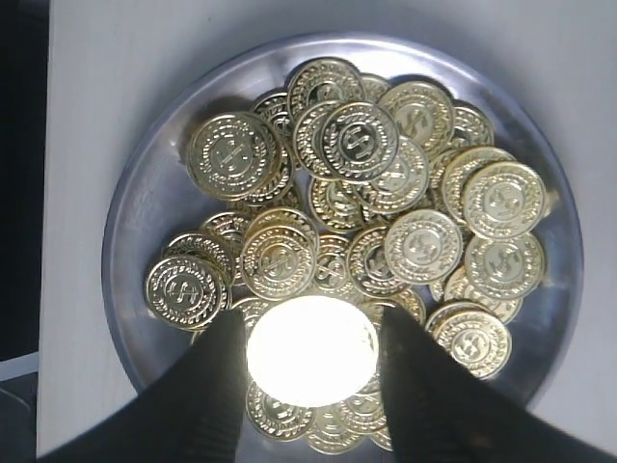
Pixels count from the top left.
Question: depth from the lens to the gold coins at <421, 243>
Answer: 8.2 inches.

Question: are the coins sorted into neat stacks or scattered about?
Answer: they're scattered in a loose, overlapping pile.

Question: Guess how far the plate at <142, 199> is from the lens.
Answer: 8.1 inches.

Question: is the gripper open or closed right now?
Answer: it's open, with a gap between the two dark fingers.

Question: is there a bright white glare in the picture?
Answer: yes, there's a bright white oval near the bottom between the gripper fingers.

